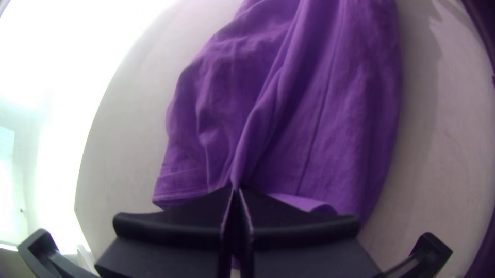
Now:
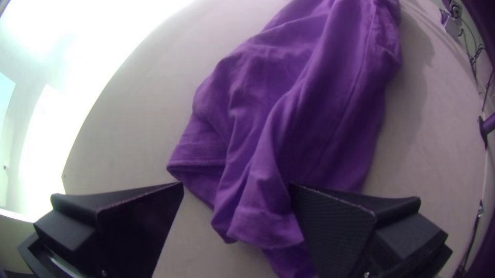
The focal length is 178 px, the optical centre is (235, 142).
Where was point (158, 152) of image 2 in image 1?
[143, 183]
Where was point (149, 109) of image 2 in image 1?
[130, 139]
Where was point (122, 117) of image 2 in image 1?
[111, 149]
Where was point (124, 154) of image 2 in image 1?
[117, 187]
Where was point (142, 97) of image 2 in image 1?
[123, 126]
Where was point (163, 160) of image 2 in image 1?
[149, 192]
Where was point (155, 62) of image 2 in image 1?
[131, 86]
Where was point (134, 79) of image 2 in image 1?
[115, 107]
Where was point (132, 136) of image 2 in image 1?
[120, 169]
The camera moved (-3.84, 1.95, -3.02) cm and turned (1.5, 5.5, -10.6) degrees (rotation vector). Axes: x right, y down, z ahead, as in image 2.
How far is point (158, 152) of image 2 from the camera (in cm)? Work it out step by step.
In image 1: (143, 183)
Lens distortion: too large to triangulate
Depth by eye: about 20.4 cm
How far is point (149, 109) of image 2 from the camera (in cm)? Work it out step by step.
In image 1: (130, 139)
Lens distortion: too large to triangulate
Depth by eye: about 23.2 cm
